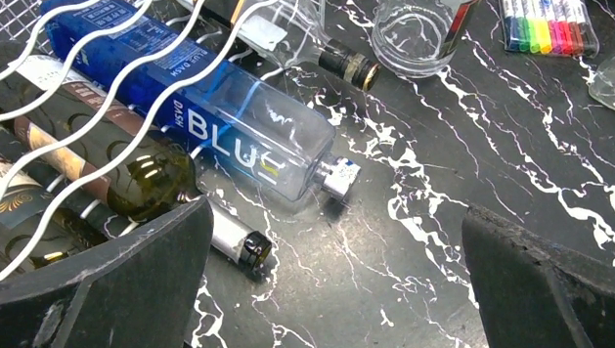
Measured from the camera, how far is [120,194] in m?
0.327

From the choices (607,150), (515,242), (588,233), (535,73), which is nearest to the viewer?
(515,242)

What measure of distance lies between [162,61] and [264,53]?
9.5 centimetres

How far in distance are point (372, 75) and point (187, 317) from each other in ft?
0.966

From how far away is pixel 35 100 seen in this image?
12.68 inches

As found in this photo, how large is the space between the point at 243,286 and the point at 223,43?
0.840 feet

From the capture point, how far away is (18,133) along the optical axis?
351 millimetres

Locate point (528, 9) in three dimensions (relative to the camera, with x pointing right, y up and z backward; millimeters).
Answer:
(260, 194, -469)

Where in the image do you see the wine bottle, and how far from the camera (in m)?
(427, 4), 0.355 m

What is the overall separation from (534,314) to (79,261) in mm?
100

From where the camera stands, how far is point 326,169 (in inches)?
13.79

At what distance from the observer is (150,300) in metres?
0.107

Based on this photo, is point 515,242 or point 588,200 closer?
point 515,242

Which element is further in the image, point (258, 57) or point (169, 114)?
point (258, 57)

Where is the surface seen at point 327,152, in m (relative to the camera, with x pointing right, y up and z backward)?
(0.017, 0.018, -0.357)

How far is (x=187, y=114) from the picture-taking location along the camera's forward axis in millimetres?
361

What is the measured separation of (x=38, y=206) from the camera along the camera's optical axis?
0.322 meters

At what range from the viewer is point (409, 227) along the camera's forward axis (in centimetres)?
38.6
